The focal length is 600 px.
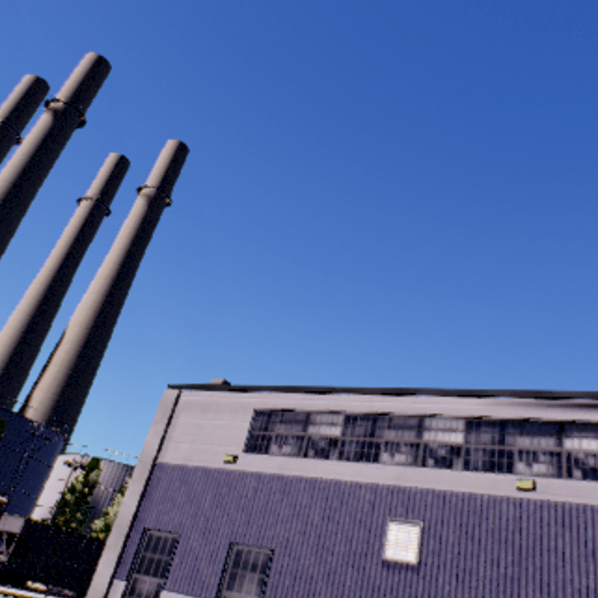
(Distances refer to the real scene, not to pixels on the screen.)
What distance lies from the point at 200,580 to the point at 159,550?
2.10m

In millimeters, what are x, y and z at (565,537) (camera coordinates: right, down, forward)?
(6390, 5531, 14603)

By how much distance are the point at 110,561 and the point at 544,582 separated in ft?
43.6

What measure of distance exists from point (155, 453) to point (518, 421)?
1242 cm

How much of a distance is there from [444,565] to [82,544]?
44.1 m

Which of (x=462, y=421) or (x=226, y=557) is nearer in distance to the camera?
(x=462, y=421)

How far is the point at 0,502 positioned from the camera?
4708 centimetres

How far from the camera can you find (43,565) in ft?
164

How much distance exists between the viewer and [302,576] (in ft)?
57.8

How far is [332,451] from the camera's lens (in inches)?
751

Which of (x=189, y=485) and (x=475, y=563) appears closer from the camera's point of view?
(x=475, y=563)

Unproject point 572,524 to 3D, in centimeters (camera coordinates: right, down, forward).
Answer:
(661, 526, 1463)

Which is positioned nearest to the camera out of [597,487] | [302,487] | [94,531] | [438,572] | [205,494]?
[597,487]

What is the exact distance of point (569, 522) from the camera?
14.7m

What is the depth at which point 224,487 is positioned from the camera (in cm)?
2033

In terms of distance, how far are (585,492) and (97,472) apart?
63.0m

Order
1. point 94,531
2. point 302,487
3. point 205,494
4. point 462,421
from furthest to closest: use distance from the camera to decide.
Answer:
point 94,531 → point 205,494 → point 302,487 → point 462,421

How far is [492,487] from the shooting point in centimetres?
1598

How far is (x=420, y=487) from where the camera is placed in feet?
55.8

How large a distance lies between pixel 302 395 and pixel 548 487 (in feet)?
26.6

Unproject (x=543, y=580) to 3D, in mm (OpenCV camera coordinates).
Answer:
(5740, 6374, 14479)

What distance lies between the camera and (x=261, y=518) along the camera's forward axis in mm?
19097
